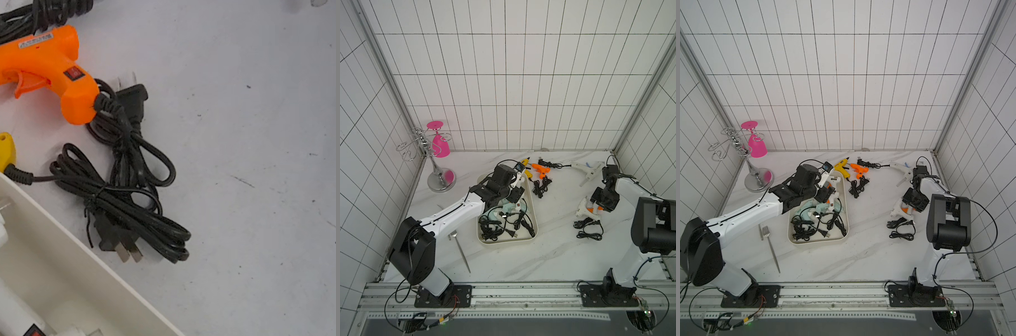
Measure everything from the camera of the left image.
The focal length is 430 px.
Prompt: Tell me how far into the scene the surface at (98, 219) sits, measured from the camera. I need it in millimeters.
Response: Around 278 millimeters.

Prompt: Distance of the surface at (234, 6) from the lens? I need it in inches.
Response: Around 16.0 inches.

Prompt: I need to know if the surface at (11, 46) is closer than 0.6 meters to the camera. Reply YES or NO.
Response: YES.

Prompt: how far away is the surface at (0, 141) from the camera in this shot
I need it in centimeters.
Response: Around 28.5 centimeters.

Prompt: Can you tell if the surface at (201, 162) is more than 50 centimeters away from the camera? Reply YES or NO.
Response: NO.

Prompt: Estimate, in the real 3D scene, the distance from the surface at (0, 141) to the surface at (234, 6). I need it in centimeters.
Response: Around 22.5 centimeters.

